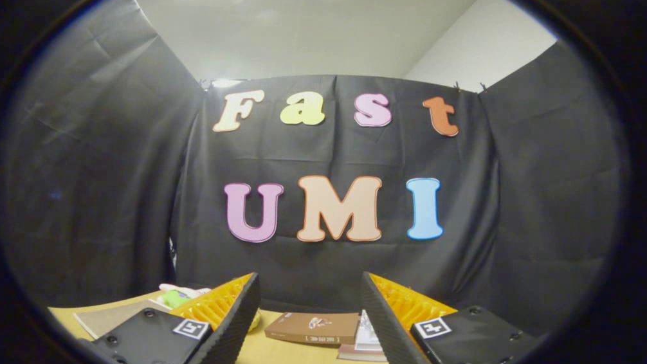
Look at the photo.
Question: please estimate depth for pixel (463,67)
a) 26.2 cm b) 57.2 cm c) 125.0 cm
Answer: c

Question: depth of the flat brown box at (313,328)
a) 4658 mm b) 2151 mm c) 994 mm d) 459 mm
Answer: d

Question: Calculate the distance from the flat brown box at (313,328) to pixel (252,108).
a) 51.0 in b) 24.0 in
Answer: a

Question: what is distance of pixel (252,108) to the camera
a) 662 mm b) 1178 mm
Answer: b

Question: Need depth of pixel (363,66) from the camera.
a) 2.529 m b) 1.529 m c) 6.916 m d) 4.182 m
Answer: a

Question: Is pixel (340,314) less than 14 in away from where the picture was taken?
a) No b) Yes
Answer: a

